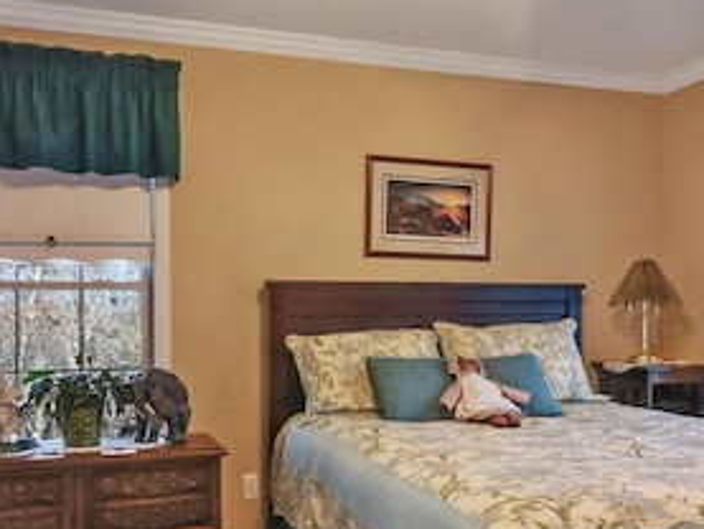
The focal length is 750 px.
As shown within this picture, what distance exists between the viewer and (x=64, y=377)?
307cm

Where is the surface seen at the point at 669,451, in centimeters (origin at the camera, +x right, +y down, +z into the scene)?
(96, 57, 221)

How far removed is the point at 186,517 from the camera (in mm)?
2872

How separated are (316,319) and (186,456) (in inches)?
36.9

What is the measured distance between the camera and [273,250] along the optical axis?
11.8 ft

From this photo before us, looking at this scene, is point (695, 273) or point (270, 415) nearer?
point (270, 415)

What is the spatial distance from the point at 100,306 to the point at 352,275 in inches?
47.1

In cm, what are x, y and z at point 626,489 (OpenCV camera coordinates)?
(64, 53, 170)

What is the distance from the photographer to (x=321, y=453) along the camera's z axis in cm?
270

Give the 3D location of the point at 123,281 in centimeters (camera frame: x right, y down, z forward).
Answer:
(-104, 9, 342)

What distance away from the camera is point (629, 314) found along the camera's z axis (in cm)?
423

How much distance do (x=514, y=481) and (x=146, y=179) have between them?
231 cm

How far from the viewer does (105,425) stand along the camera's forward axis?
3.22 meters

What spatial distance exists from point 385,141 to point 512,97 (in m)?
0.78

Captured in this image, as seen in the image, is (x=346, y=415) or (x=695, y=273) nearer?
(x=346, y=415)

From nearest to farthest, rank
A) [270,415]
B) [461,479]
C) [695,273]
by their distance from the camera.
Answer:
[461,479]
[270,415]
[695,273]

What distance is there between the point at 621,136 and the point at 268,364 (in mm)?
2397

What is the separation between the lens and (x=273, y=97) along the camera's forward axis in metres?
3.66

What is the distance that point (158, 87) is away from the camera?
3411 mm

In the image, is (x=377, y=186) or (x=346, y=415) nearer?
(x=346, y=415)

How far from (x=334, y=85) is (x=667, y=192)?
203 centimetres

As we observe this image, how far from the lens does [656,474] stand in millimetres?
1839

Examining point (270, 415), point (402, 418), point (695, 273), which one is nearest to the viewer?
point (402, 418)
